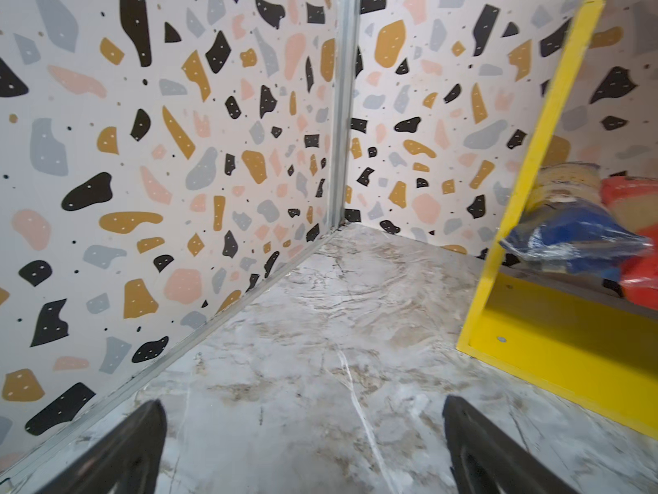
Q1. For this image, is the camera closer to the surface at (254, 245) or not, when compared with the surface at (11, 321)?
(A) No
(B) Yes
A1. A

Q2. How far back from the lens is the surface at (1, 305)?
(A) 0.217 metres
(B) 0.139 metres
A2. A

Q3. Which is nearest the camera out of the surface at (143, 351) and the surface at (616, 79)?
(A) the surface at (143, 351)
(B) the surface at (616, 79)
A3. A

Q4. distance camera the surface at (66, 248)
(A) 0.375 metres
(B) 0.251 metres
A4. B

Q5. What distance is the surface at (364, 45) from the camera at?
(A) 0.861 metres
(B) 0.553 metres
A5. B

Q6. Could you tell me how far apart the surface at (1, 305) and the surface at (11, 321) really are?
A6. 0.017 metres

